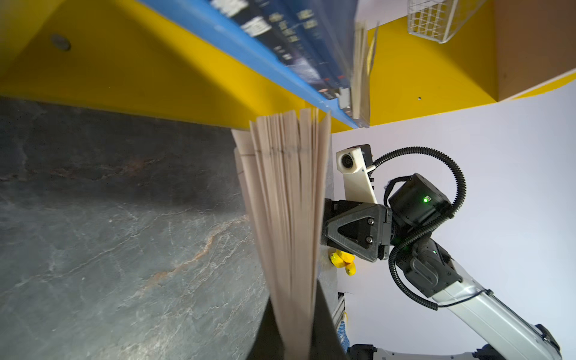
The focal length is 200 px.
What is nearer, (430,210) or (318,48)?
(318,48)

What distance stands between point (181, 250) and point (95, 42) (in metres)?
0.181

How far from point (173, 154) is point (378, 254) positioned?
10.38 inches

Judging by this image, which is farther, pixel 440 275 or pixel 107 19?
pixel 440 275

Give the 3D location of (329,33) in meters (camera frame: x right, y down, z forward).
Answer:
(0.024, -0.083, 0.125)

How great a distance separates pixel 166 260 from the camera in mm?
197

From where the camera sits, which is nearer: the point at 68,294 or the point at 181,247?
the point at 68,294

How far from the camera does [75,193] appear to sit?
0.470ft

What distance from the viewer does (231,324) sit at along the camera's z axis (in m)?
0.267

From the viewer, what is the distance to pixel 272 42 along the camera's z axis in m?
0.114

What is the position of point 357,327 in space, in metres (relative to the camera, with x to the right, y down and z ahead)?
(0.264, 0.559, 0.807)

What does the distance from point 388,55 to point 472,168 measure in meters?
0.514

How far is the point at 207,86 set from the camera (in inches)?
9.55

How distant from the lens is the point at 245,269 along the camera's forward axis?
300 millimetres

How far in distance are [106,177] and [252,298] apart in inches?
9.63

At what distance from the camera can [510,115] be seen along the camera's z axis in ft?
2.109

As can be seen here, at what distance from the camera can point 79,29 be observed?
145 millimetres
